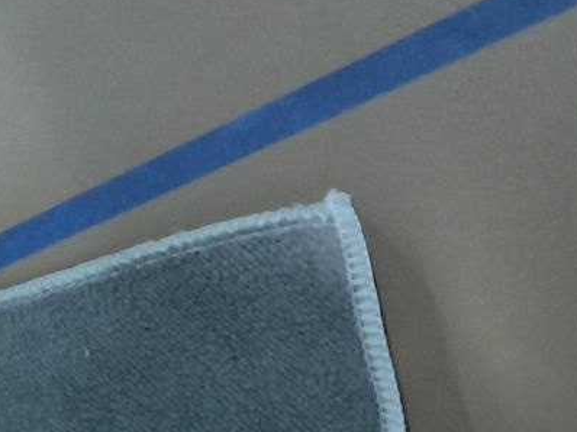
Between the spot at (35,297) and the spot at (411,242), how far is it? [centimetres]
around 10.9 cm
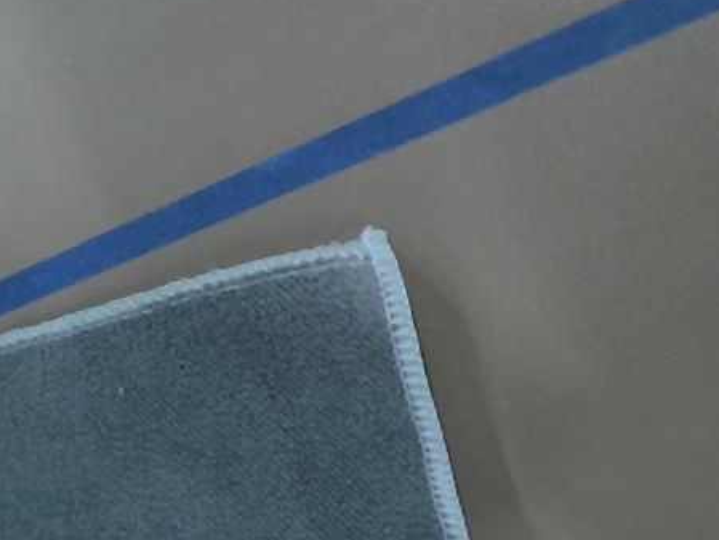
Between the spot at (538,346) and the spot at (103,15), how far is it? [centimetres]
around 14.4 cm
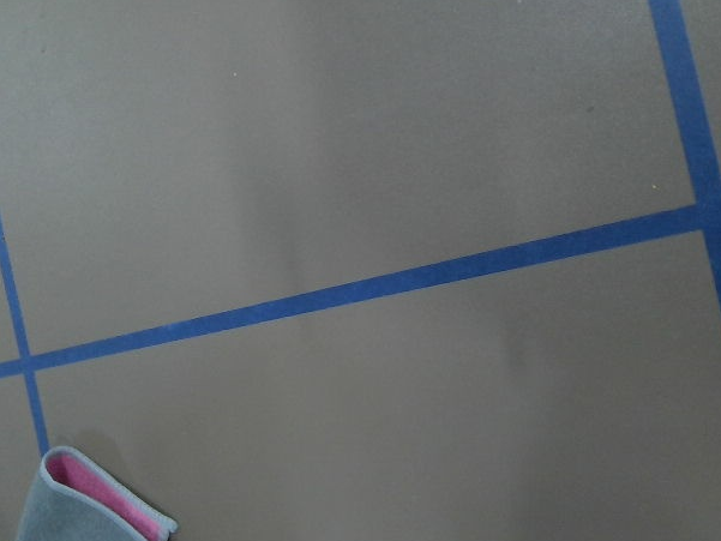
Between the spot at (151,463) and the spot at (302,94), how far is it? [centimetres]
around 22.8 cm
